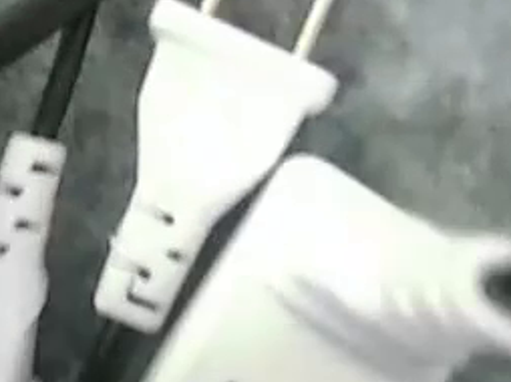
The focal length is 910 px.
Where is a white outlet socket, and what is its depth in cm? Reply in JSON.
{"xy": [286, 374], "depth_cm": 11.7}
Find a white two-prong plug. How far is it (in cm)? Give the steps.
Location: (216, 117)
Edges: (138, 105), (294, 135)
Apparent size = √((294 - 138)² + (135 - 105)²) = 159 px
Real size ≈ 2.1 cm
Distance = focal length × real size / apparent size = 910 × 2.1 / 159 = 12.0 cm
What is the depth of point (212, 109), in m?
0.120
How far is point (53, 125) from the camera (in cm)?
13.1
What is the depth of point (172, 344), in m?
0.121
